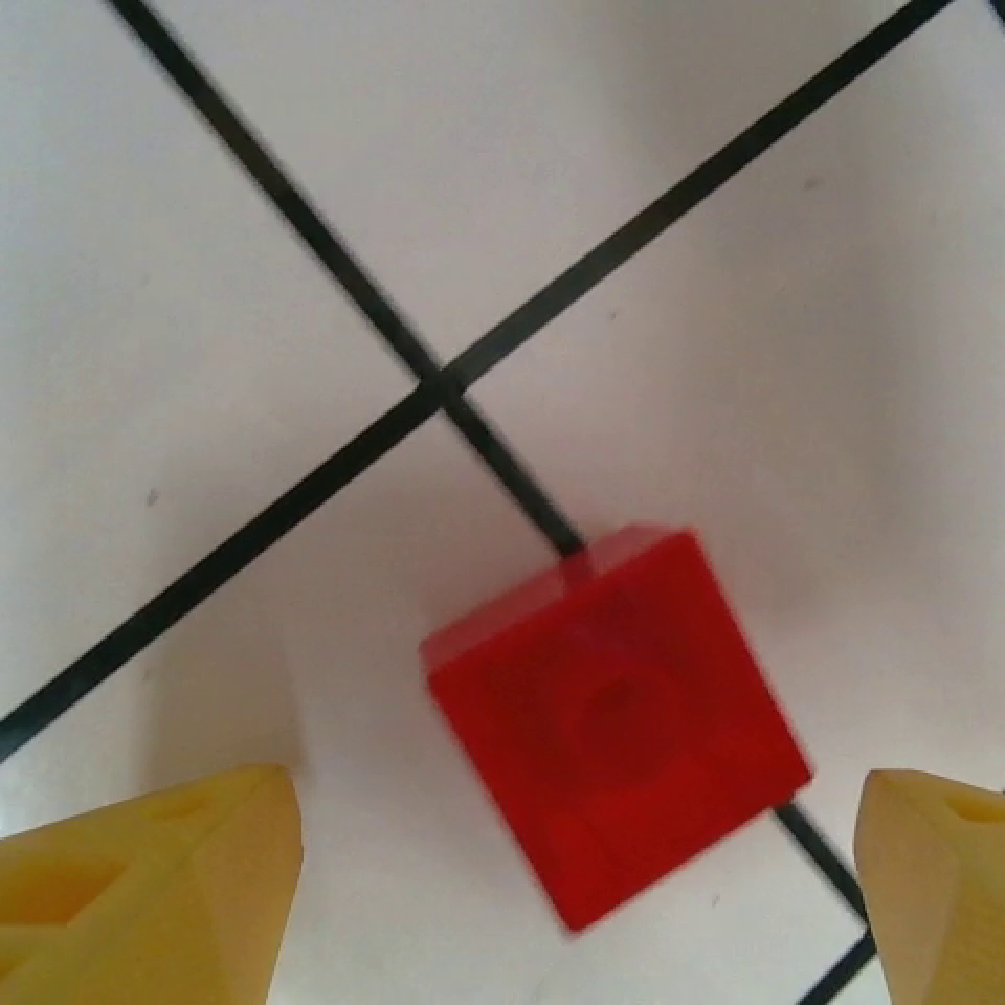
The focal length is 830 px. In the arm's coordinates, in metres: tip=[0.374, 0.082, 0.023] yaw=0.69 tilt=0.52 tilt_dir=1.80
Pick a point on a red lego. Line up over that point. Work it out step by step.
Red lego: pixel (604, 696)
Where the gripper would land: (577, 808)
Error right in the picture ≈ 0.001 m
Error up in the picture ≈ 0.014 m
Picture right, in the arm's axes = (cos(yaw), sin(yaw)) = (cos(0.69), sin(0.69)) = (0.771, 0.637)
Picture up, in the arm's axes = (-sin(yaw), cos(yaw)) = (-0.637, 0.771)
Move = error right · picture right + error up · picture up = 0.001 · (0.771, 0.637) + 0.014 · (-0.637, 0.771) = (-0.008, 0.011) m
New position = tip + move = (0.374, 0.082) + (-0.008, 0.011) = (0.366, 0.093) m
Length of the move = √((-0.008)² + 0.011²) = 0.014 m
Lined up already (within 0.02 m)? 0.014 < 0.02, so yes
